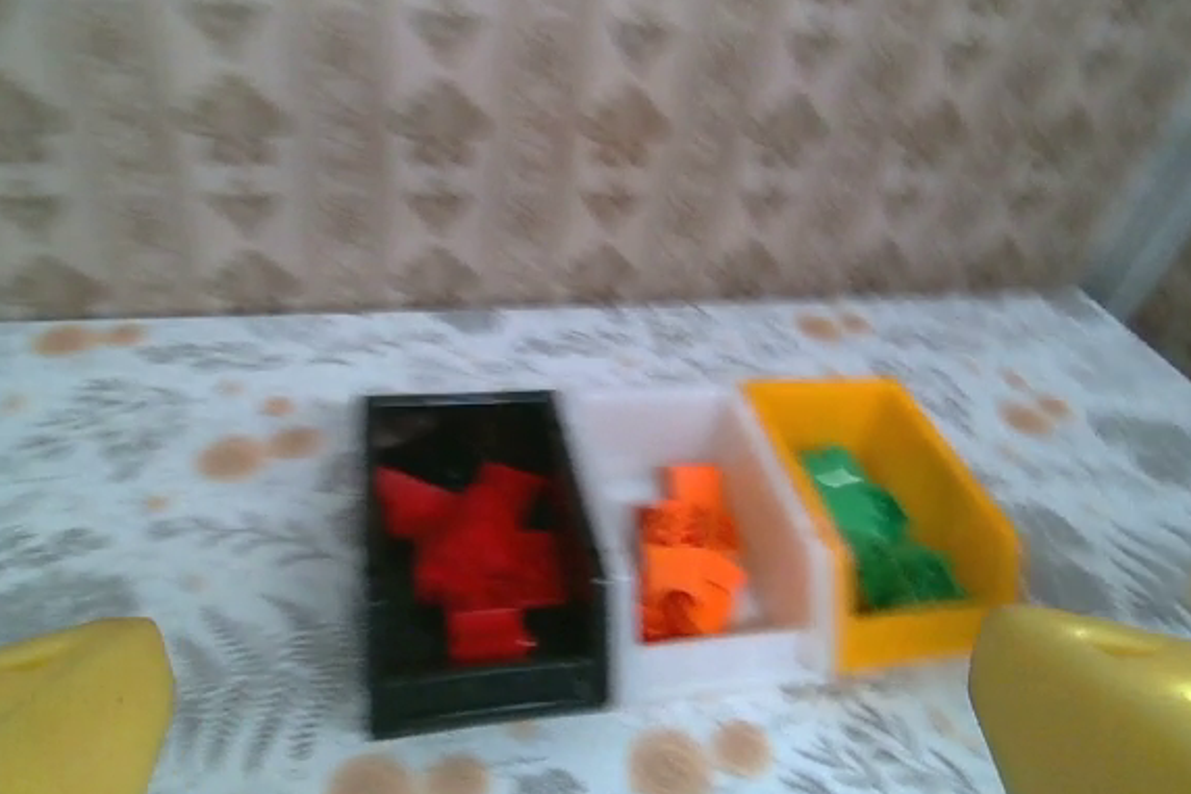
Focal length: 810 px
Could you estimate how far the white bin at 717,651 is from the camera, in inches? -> 16.2 in
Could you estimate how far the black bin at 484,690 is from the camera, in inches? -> 15.1 in
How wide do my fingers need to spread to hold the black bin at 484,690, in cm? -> 11.5 cm
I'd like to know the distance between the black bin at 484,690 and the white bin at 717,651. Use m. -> 0.120 m
